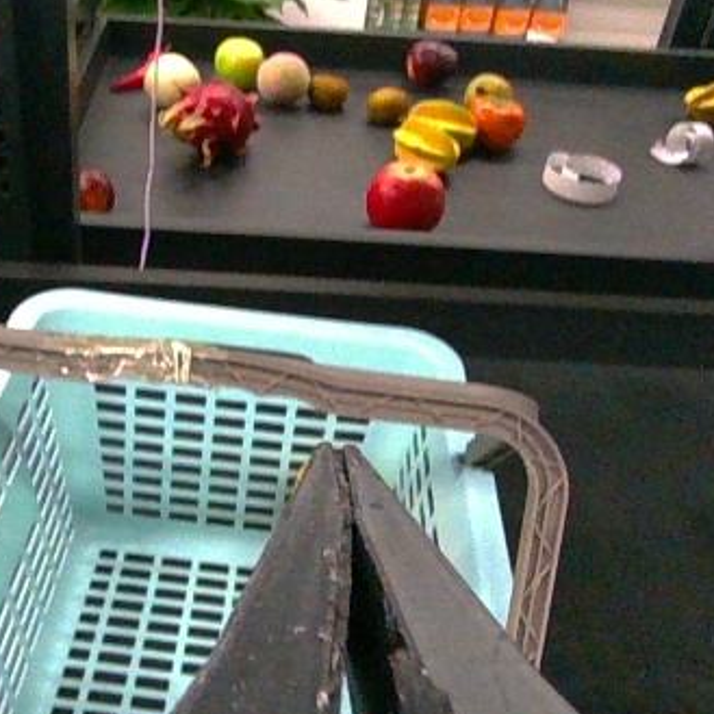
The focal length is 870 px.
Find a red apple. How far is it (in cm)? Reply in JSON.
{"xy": [406, 198], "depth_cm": 104.8}
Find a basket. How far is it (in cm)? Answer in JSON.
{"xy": [83, 513], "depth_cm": 64.5}
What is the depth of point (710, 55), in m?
1.55
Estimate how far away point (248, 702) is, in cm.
6.2
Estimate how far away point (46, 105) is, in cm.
77.9
